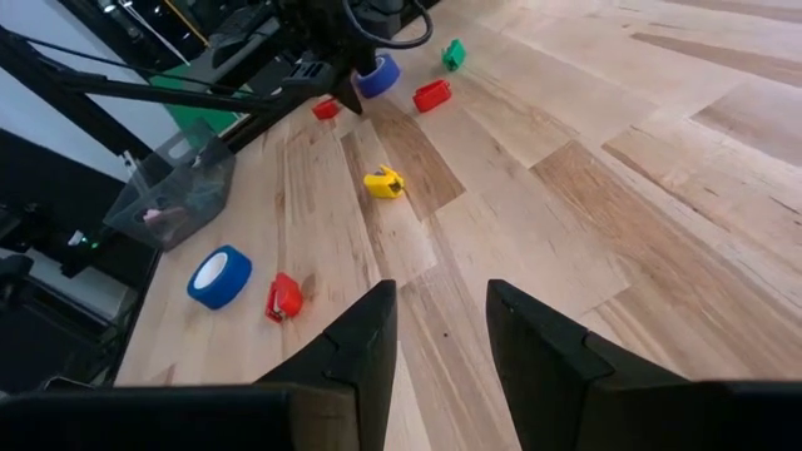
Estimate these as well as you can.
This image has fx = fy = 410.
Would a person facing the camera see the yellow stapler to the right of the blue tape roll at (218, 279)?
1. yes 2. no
2
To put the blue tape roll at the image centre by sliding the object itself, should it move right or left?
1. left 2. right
2
